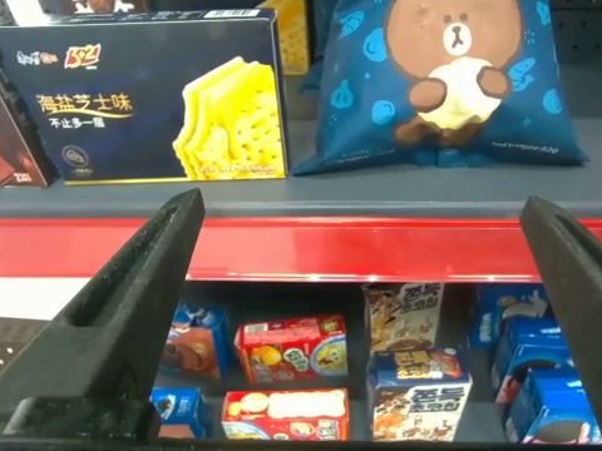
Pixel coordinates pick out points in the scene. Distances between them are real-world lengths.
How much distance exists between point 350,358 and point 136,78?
1.768 feet

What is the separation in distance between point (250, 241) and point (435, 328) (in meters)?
0.457

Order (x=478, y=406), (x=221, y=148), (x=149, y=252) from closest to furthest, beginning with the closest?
(x=149, y=252) < (x=221, y=148) < (x=478, y=406)

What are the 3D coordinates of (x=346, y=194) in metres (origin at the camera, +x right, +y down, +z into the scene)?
(0.032, -0.021, 0.280)

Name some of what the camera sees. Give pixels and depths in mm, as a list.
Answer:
- blue shrimp chips bag (449,82): 253 mm
- dark cracker box (142,102): 277 mm

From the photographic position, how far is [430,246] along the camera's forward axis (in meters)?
0.266

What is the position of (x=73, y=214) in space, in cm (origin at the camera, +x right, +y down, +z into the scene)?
(-16.1, -0.7, 30.0)

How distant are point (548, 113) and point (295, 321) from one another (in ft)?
1.566

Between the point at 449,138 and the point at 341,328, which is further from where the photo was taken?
the point at 341,328

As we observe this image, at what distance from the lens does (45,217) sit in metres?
0.302

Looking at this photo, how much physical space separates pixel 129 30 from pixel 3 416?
0.787 feet

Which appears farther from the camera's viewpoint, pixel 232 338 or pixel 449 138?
pixel 232 338

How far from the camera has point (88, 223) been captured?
0.963 ft

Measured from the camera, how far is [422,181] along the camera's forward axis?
284mm

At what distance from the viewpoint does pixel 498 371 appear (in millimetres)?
598

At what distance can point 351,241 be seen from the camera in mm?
271

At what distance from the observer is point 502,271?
0.868 feet

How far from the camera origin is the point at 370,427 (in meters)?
0.532
